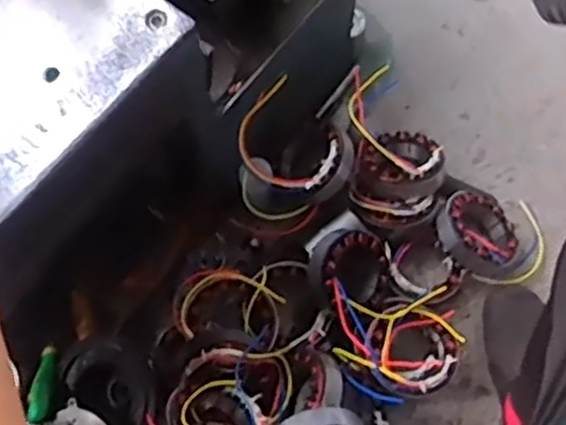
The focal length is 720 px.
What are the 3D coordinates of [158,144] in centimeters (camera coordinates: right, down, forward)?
(-16.9, -9.2, 97.9)

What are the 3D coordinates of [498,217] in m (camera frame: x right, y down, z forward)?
(0.300, 0.007, 1.002)

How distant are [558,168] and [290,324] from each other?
460 mm

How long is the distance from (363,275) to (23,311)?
0.43m

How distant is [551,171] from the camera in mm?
1060

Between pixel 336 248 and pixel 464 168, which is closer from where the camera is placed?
pixel 336 248

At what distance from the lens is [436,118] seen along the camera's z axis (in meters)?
1.08

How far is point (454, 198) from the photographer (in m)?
0.98

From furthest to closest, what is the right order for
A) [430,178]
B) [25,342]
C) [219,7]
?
1. [430,178]
2. [25,342]
3. [219,7]

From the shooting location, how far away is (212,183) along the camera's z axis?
3.281 ft

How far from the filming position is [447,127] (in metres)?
1.08

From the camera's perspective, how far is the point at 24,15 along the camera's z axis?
64.9 centimetres

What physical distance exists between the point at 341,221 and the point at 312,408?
26.1cm

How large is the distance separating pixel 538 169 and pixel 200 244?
507mm

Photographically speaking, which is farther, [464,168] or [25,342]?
[464,168]

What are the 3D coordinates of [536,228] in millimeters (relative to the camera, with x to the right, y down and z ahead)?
(361, 23, 1023)

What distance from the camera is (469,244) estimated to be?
944 mm

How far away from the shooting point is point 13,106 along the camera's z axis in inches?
24.32

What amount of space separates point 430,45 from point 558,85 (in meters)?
0.21

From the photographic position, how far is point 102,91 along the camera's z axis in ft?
2.03

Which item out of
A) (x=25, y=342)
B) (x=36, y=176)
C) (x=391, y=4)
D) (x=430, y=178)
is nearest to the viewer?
(x=36, y=176)

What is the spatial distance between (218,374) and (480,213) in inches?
16.96

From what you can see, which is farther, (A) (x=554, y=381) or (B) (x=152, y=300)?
(B) (x=152, y=300)
